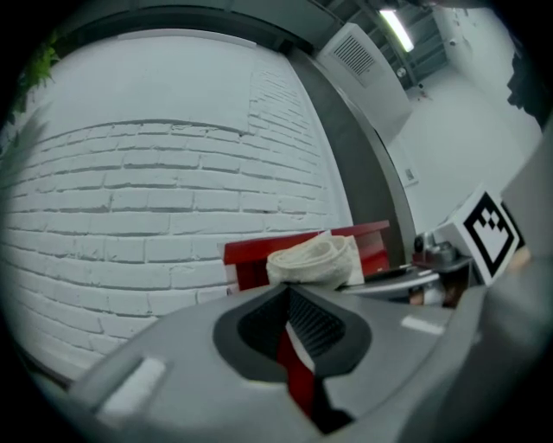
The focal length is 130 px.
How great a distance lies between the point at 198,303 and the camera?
24.7 cm

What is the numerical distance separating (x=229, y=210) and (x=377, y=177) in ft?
1.855

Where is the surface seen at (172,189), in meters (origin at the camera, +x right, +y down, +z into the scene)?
(-0.286, -0.078, 0.279)

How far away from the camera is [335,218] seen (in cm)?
56.1

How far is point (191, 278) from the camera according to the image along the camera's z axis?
0.843ft

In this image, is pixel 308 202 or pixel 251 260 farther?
pixel 308 202

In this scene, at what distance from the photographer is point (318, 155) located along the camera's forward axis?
628 millimetres

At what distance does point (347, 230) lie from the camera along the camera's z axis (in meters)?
0.177

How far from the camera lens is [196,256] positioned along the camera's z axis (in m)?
0.276

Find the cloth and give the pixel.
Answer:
[314, 260]

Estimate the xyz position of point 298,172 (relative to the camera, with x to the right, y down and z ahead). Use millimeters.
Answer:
(70, -191, 516)

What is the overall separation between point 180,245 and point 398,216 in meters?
0.706

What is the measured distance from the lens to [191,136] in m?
0.329

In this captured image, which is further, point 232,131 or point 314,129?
point 314,129

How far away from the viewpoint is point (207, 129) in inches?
14.23

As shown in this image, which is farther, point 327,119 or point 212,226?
point 327,119

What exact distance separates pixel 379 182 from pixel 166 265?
2.428 feet

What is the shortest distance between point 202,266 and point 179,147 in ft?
1.160
